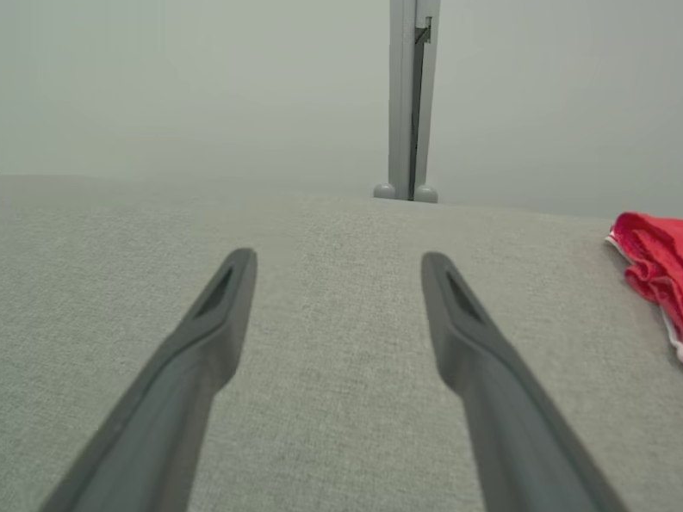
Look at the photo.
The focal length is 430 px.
How far is the spot at pixel (175,22) from me, looking through this camera, in cm? Just the number.
65.7
I want to know how far the spot at pixel (481,194) is from the camera. In cm, please. Just the number.
68.3
Is the spot at pixel (22,489) further back in the scene than the spot at pixel (99,293)? Return a boolean.
false
Taking depth into account, what's the distance between the spot at pixel (22,489) and the spot at pixel (529,101), in cm? Just the number.
65.8
Which is closer: the spot at pixel (118,323), the spot at pixel (529,101)?
spot at pixel (118,323)
Please report the distance between the lens and the spot at pixel (572,314). In cm, please. Just the number.
27.4
